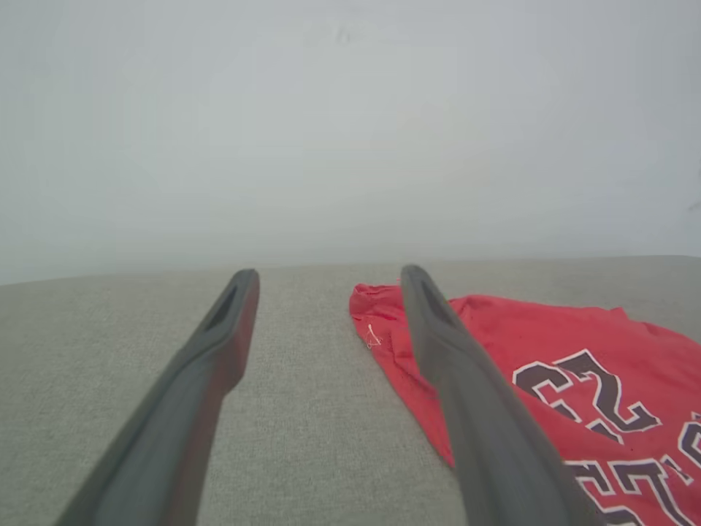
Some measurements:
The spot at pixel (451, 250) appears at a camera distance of 647 mm.
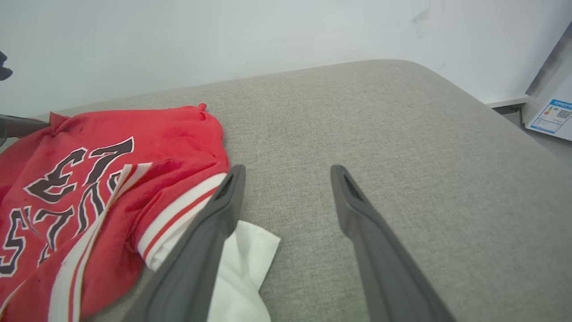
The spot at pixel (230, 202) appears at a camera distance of 83 mm.
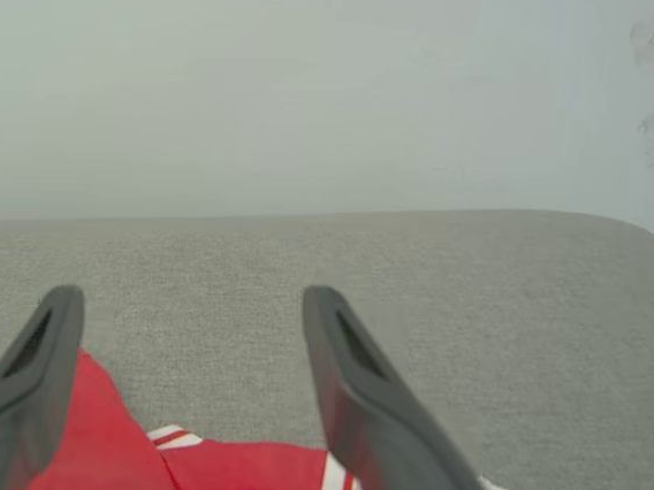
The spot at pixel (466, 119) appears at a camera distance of 661 mm.
